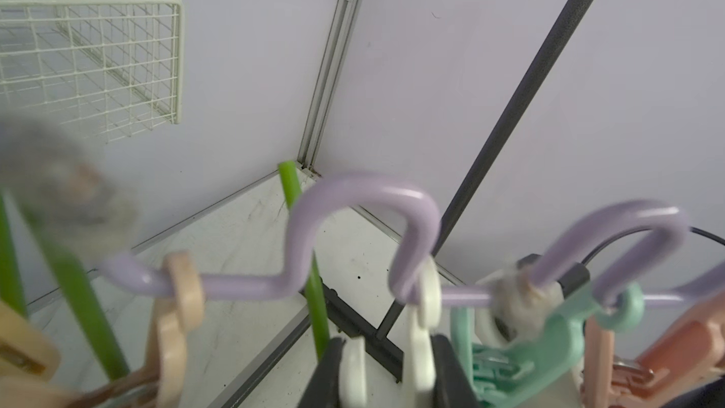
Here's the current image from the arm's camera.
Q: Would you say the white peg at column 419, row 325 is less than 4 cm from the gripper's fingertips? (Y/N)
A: Y.
